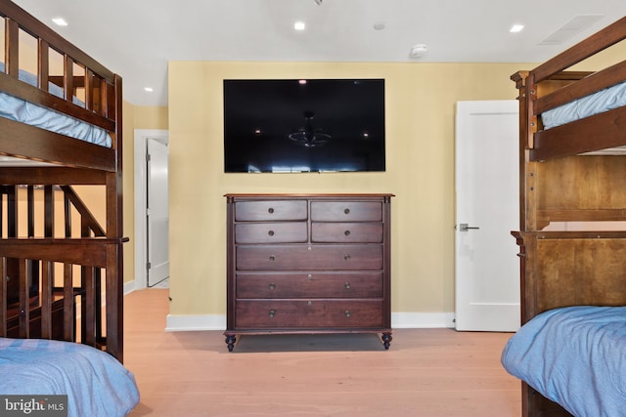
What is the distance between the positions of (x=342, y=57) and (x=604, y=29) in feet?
6.57

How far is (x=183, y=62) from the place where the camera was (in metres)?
2.96

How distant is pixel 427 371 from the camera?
2.19m

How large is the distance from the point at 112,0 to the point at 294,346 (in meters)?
2.74

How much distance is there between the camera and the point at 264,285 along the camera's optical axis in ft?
8.11

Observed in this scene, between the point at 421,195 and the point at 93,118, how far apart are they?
2547 mm

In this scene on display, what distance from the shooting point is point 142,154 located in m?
4.18

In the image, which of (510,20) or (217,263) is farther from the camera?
(217,263)

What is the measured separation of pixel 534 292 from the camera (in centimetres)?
153

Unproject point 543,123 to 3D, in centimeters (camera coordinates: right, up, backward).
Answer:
(110, 41, -155)

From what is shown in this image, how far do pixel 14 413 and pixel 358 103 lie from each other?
112 inches

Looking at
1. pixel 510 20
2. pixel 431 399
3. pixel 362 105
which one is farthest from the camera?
pixel 362 105

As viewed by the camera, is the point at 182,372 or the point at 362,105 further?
the point at 362,105

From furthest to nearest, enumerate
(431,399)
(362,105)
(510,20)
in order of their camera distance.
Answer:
1. (362,105)
2. (510,20)
3. (431,399)

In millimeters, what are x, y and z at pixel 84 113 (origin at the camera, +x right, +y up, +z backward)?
(-984, 409, -1402)

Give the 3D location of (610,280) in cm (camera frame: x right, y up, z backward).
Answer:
(142, -34, -155)

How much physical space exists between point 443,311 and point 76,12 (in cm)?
372

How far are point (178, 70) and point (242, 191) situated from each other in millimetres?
1239

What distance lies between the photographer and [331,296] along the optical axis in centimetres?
248

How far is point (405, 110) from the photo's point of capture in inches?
118

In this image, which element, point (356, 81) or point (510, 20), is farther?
point (356, 81)

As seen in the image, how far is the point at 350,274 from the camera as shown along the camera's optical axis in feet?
8.16

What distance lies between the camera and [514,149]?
2.88 m
